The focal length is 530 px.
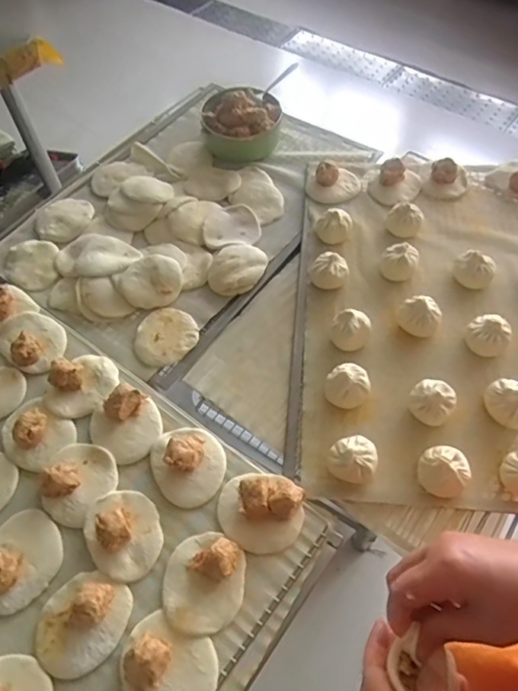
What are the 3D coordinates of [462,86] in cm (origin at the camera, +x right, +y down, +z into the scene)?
(96.5, -122.5, 250.9)

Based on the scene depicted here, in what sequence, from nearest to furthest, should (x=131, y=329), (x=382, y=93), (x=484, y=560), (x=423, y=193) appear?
(x=484, y=560) < (x=131, y=329) < (x=423, y=193) < (x=382, y=93)

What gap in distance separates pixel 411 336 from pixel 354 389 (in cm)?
13.1

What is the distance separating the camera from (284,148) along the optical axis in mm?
1014

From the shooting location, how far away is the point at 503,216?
0.865 metres

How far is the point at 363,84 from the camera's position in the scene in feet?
8.498

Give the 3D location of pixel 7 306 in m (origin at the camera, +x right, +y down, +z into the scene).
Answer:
(-0.357, -0.056, 0.753)

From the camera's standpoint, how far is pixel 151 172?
0.959 meters

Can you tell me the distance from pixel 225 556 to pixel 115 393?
23.6cm

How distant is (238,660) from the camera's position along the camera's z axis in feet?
1.732

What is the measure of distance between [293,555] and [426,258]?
0.477 m

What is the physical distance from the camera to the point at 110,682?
52.1cm

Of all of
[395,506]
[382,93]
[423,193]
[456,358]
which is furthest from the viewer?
[382,93]

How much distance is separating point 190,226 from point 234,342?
0.732ft

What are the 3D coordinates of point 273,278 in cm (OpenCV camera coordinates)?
(2.3, -10.4, 81.5)

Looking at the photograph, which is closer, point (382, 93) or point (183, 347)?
point (183, 347)

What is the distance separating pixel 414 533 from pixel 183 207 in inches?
23.45

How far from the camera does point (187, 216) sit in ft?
2.811

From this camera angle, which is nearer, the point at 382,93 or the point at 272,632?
the point at 272,632

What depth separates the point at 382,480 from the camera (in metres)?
0.618

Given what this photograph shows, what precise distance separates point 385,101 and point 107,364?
95.19 inches

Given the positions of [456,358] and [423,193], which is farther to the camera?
[423,193]

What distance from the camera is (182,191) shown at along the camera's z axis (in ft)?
3.005
